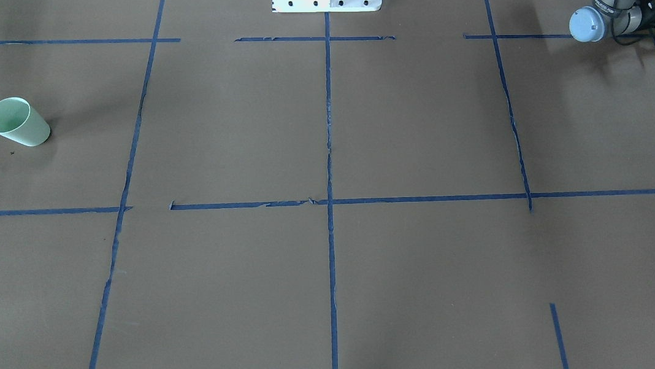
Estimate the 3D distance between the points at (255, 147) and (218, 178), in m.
0.095
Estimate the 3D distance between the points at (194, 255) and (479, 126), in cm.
63.1
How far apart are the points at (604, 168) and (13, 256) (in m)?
1.153
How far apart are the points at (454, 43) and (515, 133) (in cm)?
26.2
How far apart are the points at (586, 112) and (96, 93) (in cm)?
107.3
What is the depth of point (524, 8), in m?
1.066
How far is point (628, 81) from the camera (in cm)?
98.1
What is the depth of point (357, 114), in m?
0.918
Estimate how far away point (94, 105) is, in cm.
89.7
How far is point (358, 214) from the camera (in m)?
0.826
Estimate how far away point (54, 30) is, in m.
0.969
